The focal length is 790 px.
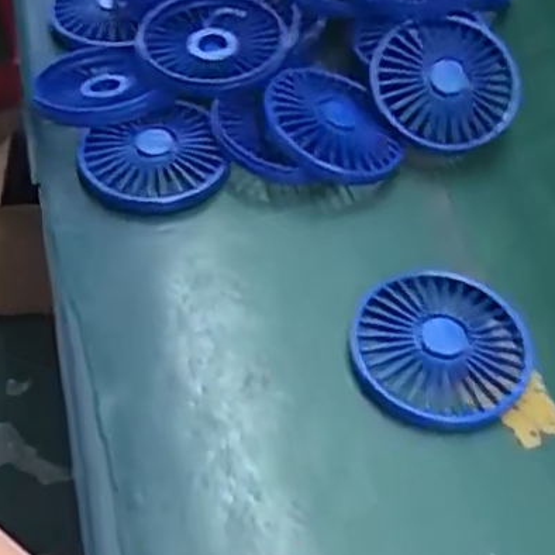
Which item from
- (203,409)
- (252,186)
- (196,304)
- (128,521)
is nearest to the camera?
(128,521)

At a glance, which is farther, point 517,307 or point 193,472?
point 517,307

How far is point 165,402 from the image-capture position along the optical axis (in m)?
0.380

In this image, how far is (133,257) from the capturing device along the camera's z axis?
43.4 cm

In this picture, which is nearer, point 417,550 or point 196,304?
point 417,550

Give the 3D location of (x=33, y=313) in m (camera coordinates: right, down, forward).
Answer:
(-0.380, 0.056, 1.212)

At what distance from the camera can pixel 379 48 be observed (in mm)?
491

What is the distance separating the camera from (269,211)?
457 millimetres

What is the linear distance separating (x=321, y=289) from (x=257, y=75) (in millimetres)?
143

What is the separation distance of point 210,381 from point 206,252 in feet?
0.264

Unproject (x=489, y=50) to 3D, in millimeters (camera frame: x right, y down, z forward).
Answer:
(129, -138, 496)

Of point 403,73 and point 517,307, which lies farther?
point 403,73

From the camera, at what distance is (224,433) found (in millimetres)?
372

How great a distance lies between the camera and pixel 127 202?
443 millimetres

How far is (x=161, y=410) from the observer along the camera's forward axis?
14.86 inches

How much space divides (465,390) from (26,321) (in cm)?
97.1

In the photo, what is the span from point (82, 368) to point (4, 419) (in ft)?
2.680

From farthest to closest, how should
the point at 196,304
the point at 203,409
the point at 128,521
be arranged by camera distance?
the point at 196,304 > the point at 203,409 > the point at 128,521

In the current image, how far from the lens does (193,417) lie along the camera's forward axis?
0.375m

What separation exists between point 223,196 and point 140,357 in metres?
0.112

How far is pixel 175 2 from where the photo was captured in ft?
1.705

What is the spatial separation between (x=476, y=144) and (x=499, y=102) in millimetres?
30

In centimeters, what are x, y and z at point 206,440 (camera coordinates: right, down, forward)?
(-3.4, 7.7, 37.0)
